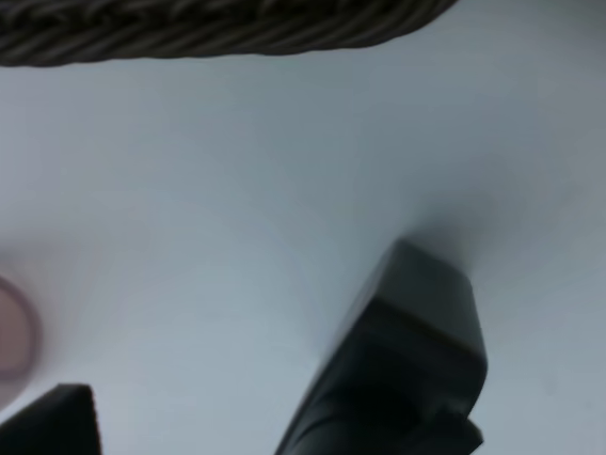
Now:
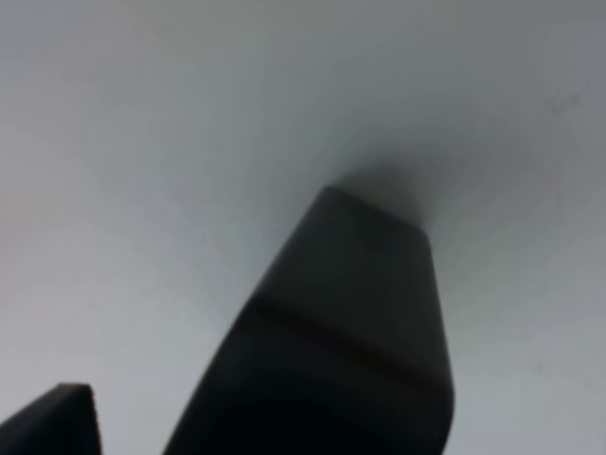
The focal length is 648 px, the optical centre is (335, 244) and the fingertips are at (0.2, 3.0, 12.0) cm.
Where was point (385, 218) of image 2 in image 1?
[439, 263]
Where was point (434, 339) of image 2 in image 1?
[474, 333]
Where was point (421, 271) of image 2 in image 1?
[466, 298]
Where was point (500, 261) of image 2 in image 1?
[524, 301]
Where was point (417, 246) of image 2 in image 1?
[463, 283]
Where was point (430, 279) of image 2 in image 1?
[472, 304]
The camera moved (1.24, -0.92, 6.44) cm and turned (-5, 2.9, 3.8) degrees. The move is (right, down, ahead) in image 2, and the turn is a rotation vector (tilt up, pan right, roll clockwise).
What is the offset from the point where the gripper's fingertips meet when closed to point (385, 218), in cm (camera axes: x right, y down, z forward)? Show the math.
In image 1: (439, 263)
Lens distortion: small
With the camera's turn undone = (439, 263) rotated by (5, -2.9, -3.8) degrees = (405, 201)
Shift in x = 405 - 385 = 20 px
Pixels from centre = 405 - 335 = 70 px
Depth = (focal length * move right - pixels from centre * move ahead) / shift = (648 * 1.24 - 70 * 6.44) / 20 = (803.52 - 450.8) / 20 = 352.72 / 20 = 17.6 cm
Right of the camera = (x - centre x) * depth / focal length = (385 - 335) * 17.6 / 648 = 1.4 cm
Down from the camera = (y - centre y) * depth / focal length = (218 - 244) * 17.6 / 648 = -0.7 cm
Offset = (right, down, depth) - fingertips = (1.4, -0.7, 17.6) - (0.2, 3.0, 12.0) = (1.2, -3.7, 5.6) cm
Would closing now pinch that exact spot? no
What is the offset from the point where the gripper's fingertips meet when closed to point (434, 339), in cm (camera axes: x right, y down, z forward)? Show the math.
In image 1: (474, 333)
Lens distortion: small
With the camera's turn undone = (474, 333) rotated by (5, -2.9, -3.8) degrees = (443, 267)
Shift in y = 267 - 339 = -72 px
Pixels from centre = 267 - 244 = 23 px
Depth = (focal length * move down - pixels from centre * move ahead) / shift = (648 * (-0.92) - 23 * 6.44) / (-72) = (-596.16 - 148.12) / (-72) = -744.28 / (-72) = 10.3 cm
Right of the camera = (x - centre x) * depth / focal length = (434 - 335) * 10.3 / 648 = 1.6 cm
Down from the camera = (y - centre y) * depth / focal length = (339 - 244) * 10.3 / 648 = 1.5 cm
Offset = (right, down, depth) - fingertips = (1.6, 1.5, 10.3) - (0.2, 3.0, 12.0) = (1.4, -1.5, -1.7) cm
Would closing now pinch that exact spot? no
